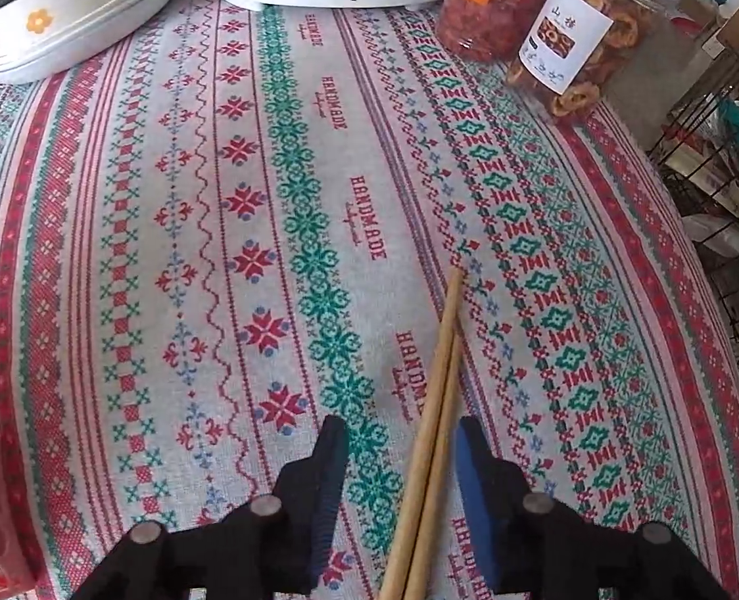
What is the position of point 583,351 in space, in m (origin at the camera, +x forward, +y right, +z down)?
(0.152, 0.090, 0.021)

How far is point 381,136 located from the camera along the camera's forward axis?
7.04 inches

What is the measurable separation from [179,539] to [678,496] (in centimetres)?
19.9

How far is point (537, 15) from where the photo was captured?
0.170 m

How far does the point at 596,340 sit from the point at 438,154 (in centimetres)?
11.1

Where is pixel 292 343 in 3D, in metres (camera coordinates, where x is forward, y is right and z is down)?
(0.141, -0.027, 0.015)

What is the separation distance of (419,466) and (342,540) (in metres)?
0.037

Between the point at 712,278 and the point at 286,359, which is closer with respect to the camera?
the point at 286,359

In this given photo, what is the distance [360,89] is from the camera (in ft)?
0.625

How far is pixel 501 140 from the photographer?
19.1 cm

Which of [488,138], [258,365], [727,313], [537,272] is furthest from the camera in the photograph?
[727,313]

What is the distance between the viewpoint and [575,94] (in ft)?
0.594

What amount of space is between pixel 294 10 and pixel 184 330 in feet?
0.702

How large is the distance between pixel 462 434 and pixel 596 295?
0.348 ft

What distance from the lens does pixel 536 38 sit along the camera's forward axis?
0.169 meters

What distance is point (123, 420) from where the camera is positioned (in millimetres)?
121

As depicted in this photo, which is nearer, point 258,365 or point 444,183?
point 258,365

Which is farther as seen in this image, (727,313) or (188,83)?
(727,313)

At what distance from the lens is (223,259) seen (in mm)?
148

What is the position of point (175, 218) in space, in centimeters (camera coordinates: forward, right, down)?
(15.2, -8.0, -3.4)

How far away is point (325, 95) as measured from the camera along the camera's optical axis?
186 millimetres

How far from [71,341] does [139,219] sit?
57 millimetres

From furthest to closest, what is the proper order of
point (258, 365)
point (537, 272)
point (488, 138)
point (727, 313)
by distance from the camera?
point (727, 313) > point (488, 138) > point (537, 272) > point (258, 365)
